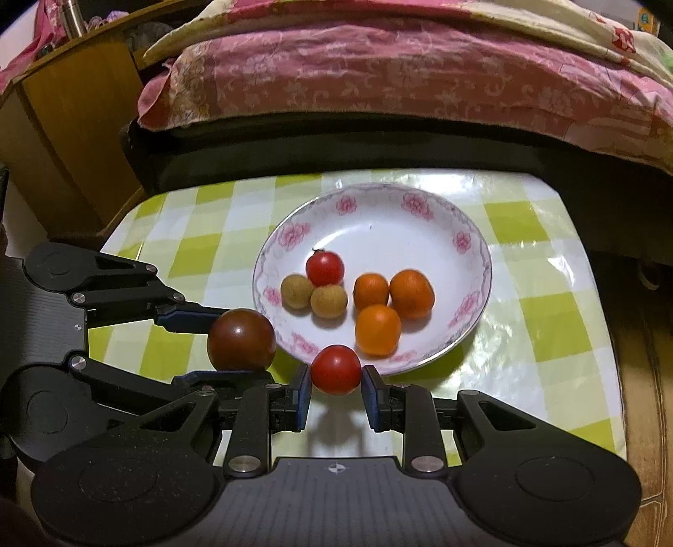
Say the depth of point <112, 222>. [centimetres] Approximately 65.4 centimetres
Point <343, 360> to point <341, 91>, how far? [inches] Approximately 11.0 inches
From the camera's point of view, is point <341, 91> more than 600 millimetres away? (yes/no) No
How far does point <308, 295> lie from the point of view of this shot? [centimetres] Approximately 23.3 centimetres
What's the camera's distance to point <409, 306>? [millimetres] Approximately 208 millimetres
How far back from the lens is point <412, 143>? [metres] Approximately 0.302 metres
